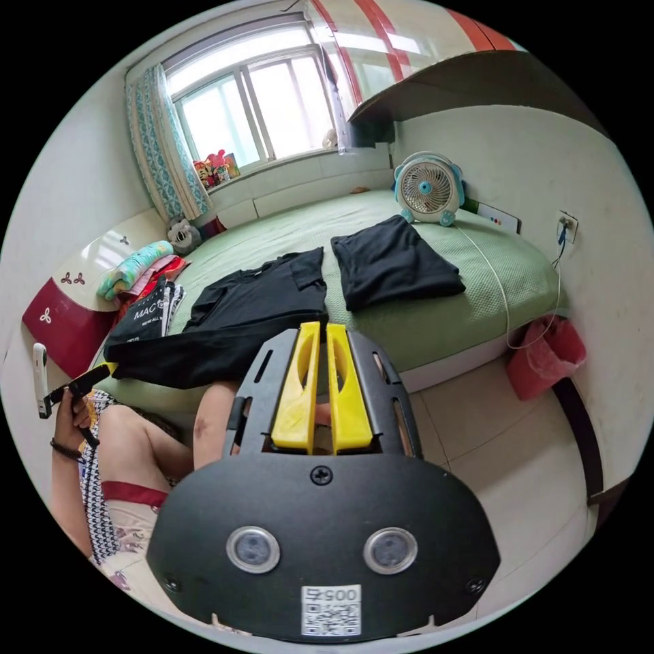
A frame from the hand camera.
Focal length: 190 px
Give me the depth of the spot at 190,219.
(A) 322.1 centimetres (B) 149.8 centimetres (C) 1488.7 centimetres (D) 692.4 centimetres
B
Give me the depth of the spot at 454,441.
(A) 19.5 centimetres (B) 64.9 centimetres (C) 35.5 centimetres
B
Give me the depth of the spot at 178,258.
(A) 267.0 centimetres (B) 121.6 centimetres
B
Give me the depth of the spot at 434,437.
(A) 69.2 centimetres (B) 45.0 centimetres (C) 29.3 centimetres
A
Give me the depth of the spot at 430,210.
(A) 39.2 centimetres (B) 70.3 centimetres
B
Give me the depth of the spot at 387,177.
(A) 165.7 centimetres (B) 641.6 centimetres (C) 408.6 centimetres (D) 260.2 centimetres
A
